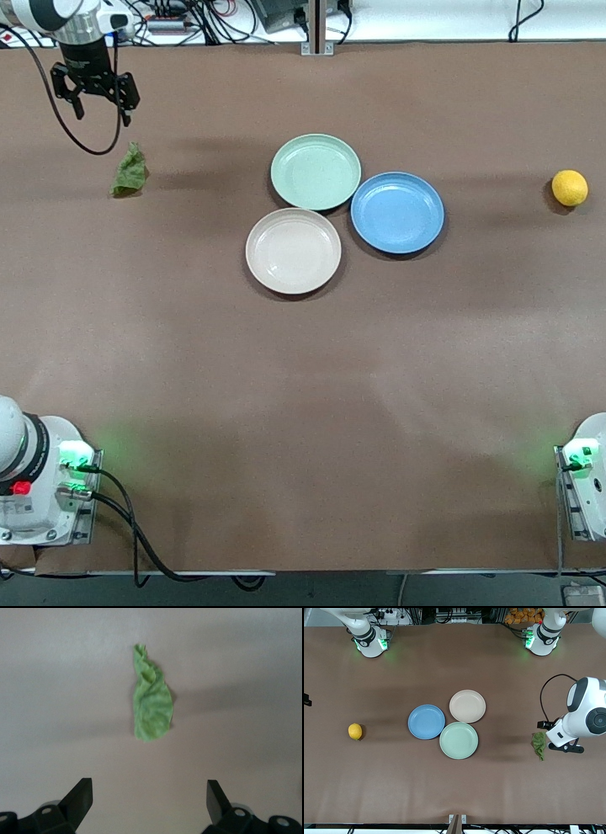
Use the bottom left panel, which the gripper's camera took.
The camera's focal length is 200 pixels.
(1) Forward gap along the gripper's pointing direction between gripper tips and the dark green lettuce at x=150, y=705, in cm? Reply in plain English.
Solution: Measured along the approach axis, the fingertips are short of the dark green lettuce at x=150, y=705 by 16.2 centimetres.
